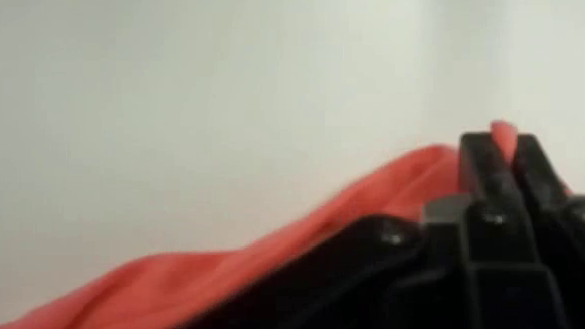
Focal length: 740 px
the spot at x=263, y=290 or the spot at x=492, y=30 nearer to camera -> spot at x=263, y=290
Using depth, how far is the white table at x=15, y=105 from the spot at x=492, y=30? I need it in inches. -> 5.0
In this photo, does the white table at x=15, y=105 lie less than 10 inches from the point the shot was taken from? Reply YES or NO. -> YES
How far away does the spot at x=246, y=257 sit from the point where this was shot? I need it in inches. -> 7.7
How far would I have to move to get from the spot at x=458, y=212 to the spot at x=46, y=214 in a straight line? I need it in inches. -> 4.3
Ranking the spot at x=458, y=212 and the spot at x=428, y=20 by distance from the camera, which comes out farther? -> spot at x=428, y=20
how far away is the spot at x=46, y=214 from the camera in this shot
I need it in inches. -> 7.7
